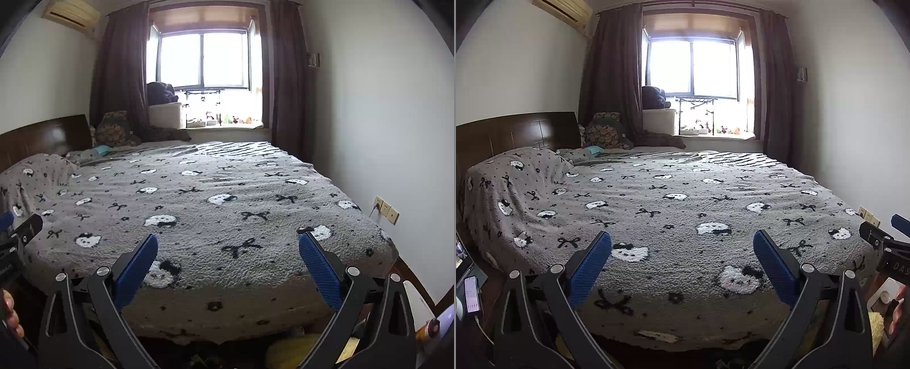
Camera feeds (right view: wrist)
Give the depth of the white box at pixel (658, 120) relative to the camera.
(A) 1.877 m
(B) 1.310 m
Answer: (A) 1.877 m
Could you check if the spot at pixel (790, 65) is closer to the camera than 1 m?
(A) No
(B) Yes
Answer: (A) No
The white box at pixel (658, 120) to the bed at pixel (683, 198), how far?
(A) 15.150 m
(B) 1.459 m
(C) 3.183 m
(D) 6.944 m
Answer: (B) 1.459 m
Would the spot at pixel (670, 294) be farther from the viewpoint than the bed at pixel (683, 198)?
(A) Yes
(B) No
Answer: (B) No
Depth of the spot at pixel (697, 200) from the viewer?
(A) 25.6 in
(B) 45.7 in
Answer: (A) 25.6 in
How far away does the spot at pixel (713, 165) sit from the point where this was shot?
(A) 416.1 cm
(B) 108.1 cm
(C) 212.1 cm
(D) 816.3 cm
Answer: (B) 108.1 cm
